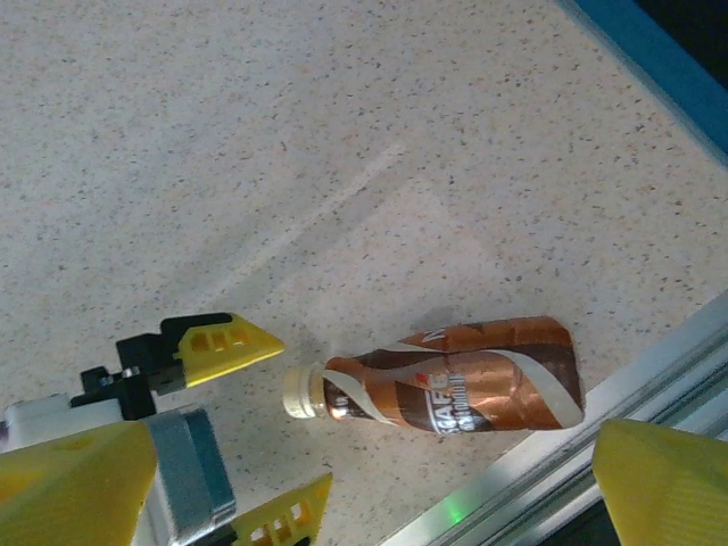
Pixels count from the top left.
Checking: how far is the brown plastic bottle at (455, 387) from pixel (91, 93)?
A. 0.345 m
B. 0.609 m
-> A.
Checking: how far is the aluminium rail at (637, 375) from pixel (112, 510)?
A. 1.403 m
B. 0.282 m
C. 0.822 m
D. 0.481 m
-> B.
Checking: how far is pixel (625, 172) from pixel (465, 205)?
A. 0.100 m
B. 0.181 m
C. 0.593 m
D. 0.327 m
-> A.
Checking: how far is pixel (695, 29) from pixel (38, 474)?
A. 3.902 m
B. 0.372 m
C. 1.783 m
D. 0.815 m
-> B.
